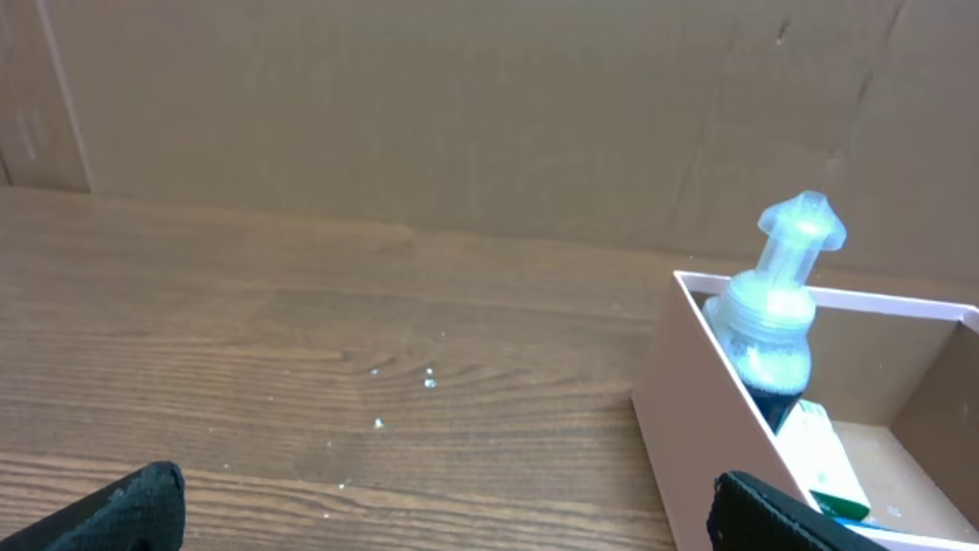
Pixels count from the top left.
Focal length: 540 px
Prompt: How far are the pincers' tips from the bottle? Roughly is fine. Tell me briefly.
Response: Distance from the fingertips to the bottle: 0.22 meters.

